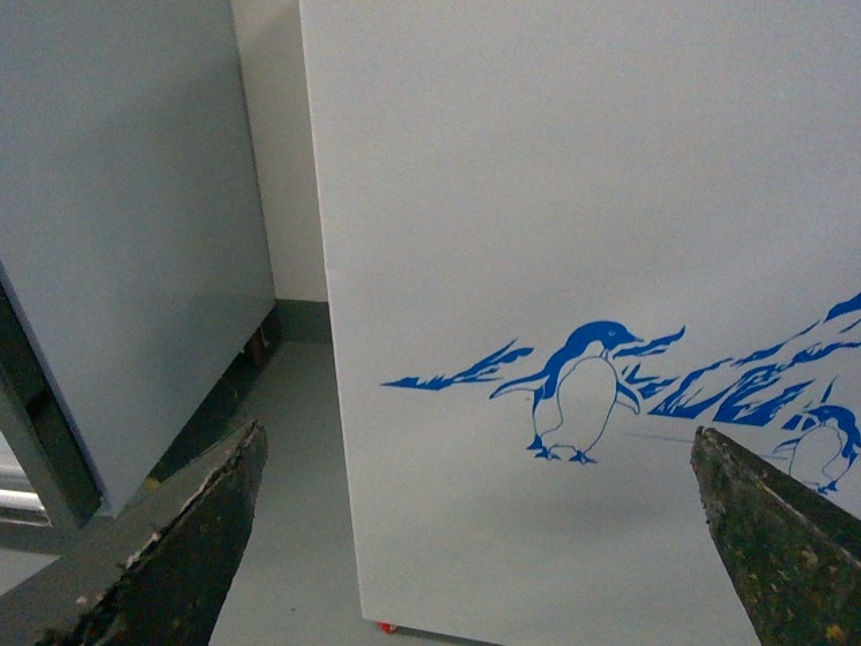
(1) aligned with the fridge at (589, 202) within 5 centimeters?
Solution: No.
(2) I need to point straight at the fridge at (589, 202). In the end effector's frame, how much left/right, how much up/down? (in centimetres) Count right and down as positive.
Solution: 8.5, 2.3
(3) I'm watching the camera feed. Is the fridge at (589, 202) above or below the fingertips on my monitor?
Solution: Above.
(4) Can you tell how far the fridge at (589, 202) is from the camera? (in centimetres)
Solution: 31.5
